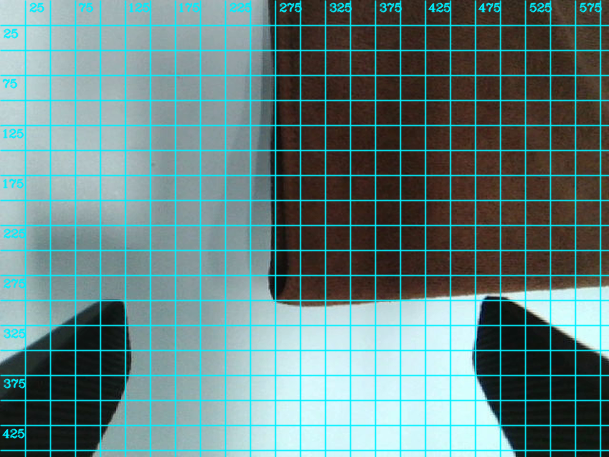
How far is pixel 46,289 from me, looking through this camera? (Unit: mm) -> 155
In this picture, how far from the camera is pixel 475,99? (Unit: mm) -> 193
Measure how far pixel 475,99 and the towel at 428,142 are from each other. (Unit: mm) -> 28
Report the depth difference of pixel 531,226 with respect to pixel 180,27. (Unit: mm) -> 50
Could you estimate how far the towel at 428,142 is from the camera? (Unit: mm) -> 188
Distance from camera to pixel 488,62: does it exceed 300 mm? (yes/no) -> No.
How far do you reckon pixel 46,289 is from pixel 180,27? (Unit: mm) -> 97
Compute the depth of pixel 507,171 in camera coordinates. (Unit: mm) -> 202
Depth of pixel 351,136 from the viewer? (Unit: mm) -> 178
